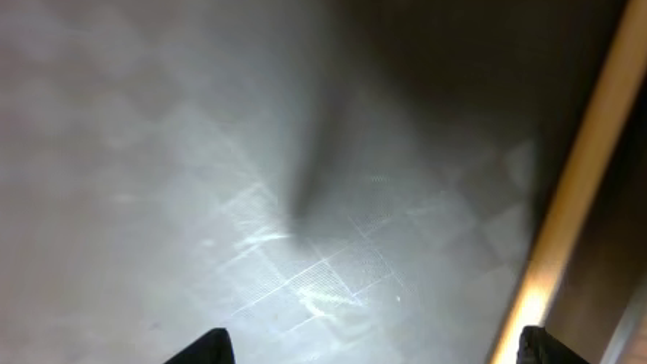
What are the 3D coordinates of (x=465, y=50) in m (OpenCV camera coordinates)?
(0.030, -0.028, 0.099)

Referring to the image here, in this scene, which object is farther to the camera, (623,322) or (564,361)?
(623,322)

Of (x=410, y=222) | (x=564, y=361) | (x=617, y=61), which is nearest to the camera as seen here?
(x=564, y=361)

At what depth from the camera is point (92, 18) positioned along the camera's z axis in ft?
0.360

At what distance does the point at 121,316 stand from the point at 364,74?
0.097 metres

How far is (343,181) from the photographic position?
11.4 centimetres

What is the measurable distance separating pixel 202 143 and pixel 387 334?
0.070 m

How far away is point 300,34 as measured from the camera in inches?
4.08

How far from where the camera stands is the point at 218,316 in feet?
0.439

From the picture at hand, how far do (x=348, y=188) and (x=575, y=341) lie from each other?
2.90 inches

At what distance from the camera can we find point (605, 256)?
0.110 meters

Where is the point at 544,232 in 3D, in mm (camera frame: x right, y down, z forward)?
(54, 12, 110)

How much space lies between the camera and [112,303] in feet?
0.453

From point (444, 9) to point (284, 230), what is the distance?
6.4 cm

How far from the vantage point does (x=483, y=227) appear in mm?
112

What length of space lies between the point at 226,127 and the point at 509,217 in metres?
0.071

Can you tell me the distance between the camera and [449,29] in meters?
0.098

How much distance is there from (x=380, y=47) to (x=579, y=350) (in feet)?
0.311

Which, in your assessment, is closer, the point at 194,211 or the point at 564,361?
the point at 564,361

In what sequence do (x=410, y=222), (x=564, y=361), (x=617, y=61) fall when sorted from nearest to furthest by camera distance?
(x=564, y=361) → (x=617, y=61) → (x=410, y=222)

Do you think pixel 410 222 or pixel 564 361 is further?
pixel 410 222

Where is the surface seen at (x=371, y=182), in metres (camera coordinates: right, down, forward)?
(0.012, 0.000, 0.113)

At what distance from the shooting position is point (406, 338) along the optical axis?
0.417 feet
